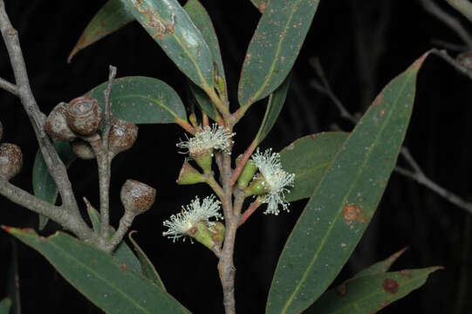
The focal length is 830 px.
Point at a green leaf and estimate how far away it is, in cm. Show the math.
Position in the image: (142, 100)
Endpoints: (88, 92), (184, 108)
Span in pixels = sqrt((184 - 88)^2 + (108 - 92)^2) = 97 px
Physical span ≈ 2.4 cm
Distance = focal length * physical span / span in pixels = 830 * 2.4 / 97 = 20.5 cm
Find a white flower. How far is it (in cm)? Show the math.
Position in the image: (273, 180)
Endpoints: (266, 150), (277, 214)
Span in pixels = sqrt((277 - 266)^2 + (214 - 150)^2) = 65 px
Physical span ≈ 1.6 cm
Distance = focal length * physical span / span in pixels = 830 * 1.6 / 65 = 20.4 cm
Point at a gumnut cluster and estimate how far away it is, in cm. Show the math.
Position in the image: (87, 126)
Endpoints: (48, 116), (135, 140)
Span in pixels = sqrt((135 - 48)^2 + (140 - 116)^2) = 90 px
Physical span ≈ 2.0 cm
Distance = focal length * physical span / span in pixels = 830 * 2.0 / 90 = 18.4 cm
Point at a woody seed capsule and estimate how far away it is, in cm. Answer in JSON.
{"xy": [84, 115], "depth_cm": 18.1}
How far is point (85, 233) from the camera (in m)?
0.186
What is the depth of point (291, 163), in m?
0.209
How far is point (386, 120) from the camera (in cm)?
17.5
